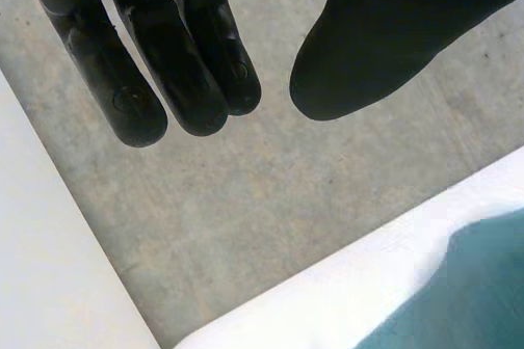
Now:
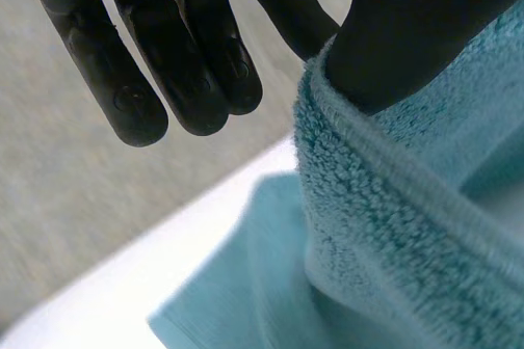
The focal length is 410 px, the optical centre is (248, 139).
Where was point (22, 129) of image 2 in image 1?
[199, 159]
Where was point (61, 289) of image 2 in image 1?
[221, 314]
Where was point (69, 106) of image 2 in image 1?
[241, 139]
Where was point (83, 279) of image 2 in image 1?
[242, 309]
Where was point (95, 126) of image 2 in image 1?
[263, 159]
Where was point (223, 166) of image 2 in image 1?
[386, 208]
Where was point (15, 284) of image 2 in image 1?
[182, 303]
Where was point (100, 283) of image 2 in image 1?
[261, 315]
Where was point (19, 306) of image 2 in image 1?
[183, 325]
